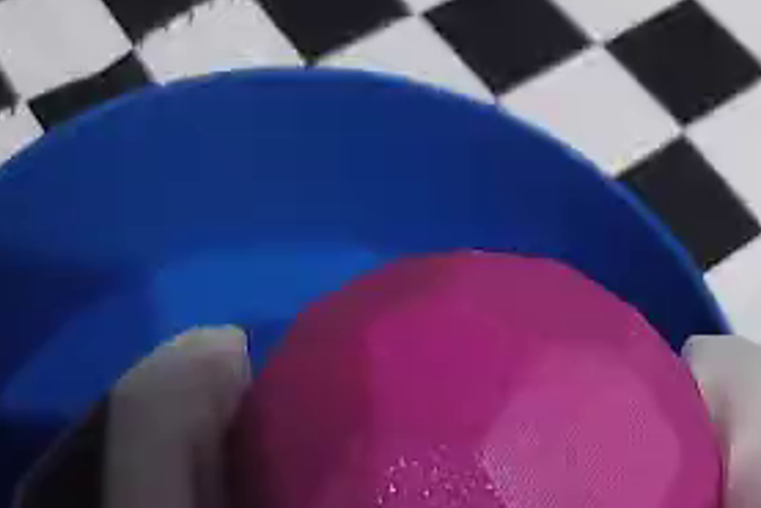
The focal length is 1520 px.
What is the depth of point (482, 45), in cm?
23.4
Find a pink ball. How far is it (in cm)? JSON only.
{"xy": [479, 454], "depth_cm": 10.0}
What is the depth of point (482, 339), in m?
0.106
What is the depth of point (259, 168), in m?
0.192
